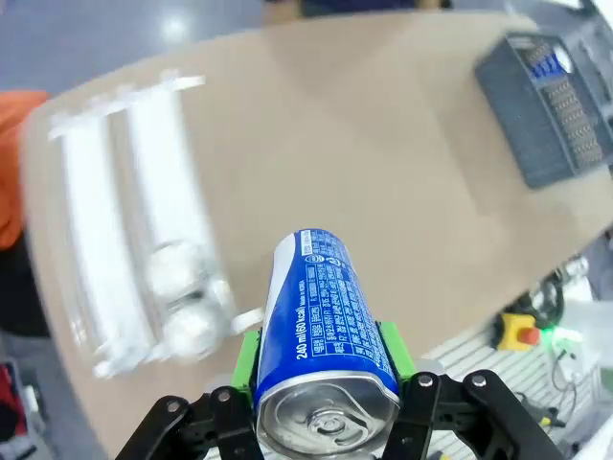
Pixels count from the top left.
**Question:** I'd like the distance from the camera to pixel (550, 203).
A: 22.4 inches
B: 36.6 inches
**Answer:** A

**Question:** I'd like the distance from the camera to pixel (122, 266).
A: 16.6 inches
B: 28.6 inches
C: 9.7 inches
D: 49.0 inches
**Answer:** A

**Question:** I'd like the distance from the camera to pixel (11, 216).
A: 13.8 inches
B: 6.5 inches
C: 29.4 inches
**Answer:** C

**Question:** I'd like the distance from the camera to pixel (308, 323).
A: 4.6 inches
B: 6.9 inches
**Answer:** A

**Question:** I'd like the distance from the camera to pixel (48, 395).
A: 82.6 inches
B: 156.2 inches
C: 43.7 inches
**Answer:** C

